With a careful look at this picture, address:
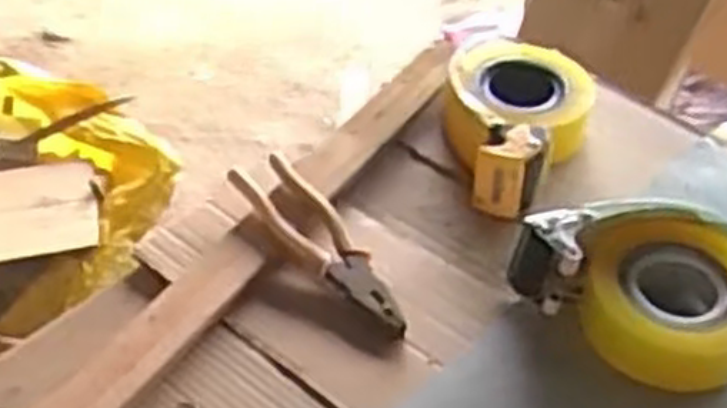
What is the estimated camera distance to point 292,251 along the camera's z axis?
32.40 inches

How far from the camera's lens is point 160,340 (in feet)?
2.482

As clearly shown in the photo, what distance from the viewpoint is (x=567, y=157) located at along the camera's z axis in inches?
37.36

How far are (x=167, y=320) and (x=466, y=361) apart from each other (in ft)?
0.694

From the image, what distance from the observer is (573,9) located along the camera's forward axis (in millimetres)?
1700

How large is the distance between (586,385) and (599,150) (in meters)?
0.275

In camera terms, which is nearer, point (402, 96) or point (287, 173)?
point (287, 173)

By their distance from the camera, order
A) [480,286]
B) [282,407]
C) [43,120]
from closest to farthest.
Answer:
[282,407], [480,286], [43,120]

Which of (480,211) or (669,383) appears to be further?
(480,211)

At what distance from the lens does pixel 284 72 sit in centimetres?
234.0

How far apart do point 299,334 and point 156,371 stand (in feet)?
0.350

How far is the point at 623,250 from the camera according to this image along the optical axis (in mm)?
801

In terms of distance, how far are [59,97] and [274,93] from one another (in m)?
1.273

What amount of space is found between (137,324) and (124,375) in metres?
0.041

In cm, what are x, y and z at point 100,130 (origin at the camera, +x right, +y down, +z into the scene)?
(-24.4, -6.8, 100.6)

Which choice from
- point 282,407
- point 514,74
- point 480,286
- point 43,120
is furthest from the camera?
point 43,120

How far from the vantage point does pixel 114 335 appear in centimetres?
76.4

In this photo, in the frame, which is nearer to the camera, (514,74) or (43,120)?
(514,74)

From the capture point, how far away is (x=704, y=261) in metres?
0.792

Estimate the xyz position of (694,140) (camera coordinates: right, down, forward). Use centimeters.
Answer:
(28.3, -5.4, 95.1)

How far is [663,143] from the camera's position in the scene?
95.7cm

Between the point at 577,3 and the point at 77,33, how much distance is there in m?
1.160

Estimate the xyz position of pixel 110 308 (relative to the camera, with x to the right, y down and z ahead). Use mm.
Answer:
(-187, 78, 800)
